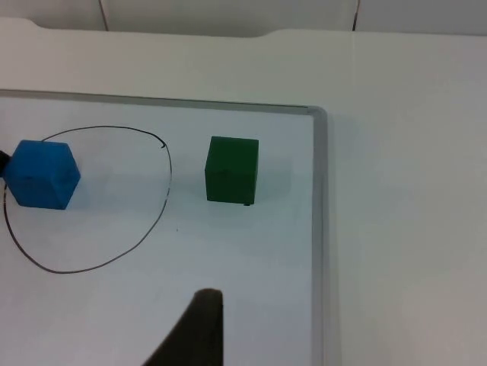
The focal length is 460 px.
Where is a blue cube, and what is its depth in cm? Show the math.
Position in the image: (42, 174)
Edge pixels: (38, 208), (44, 140)
Size in pixels = sqrt((44 - 38)^2 + (208 - 140)^2) = 68 px
Real size ≈ 6.9 cm
Depth = focal length * real size / size in pixels = 460 * 6.9 / 68 = 46.7 cm
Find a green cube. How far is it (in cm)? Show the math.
Position in the image: (232, 170)
Edge pixels: (228, 202), (233, 138)
Size in pixels = sqrt((233 - 228)^2 + (202 - 138)^2) = 64 px
Real size ≈ 6.6 cm
Depth = focal length * real size / size in pixels = 460 * 6.6 / 64 = 47.4 cm
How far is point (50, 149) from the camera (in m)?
0.466
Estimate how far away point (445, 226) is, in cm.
46.9
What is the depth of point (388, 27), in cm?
72.2
